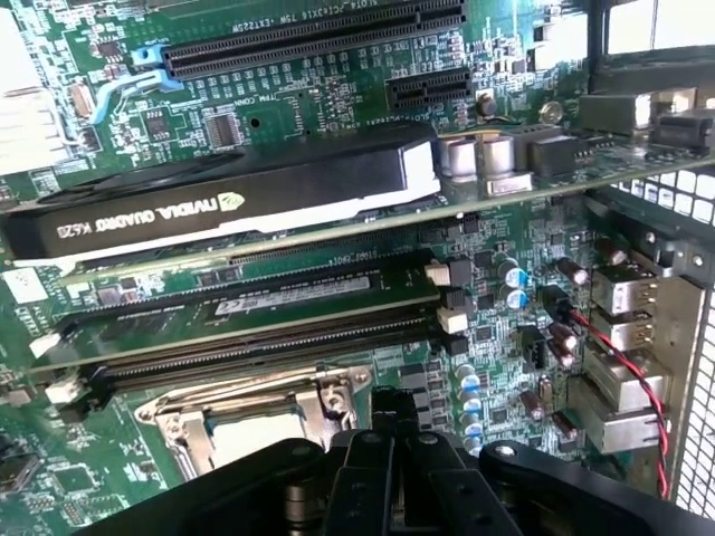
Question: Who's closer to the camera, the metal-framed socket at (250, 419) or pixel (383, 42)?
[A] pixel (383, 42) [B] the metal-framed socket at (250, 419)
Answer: [A] pixel (383, 42)

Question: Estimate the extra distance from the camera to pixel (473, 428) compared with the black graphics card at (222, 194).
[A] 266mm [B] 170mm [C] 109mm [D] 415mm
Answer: [C] 109mm

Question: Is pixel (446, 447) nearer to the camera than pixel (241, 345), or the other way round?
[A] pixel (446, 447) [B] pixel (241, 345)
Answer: [A] pixel (446, 447)

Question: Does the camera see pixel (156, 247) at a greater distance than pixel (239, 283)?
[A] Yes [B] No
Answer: [B] No

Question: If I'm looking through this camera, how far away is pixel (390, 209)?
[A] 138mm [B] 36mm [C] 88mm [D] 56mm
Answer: [C] 88mm

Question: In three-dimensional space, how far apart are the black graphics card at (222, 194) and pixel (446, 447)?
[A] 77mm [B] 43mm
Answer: [A] 77mm

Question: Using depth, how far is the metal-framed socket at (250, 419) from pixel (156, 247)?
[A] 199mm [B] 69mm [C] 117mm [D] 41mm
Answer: [C] 117mm

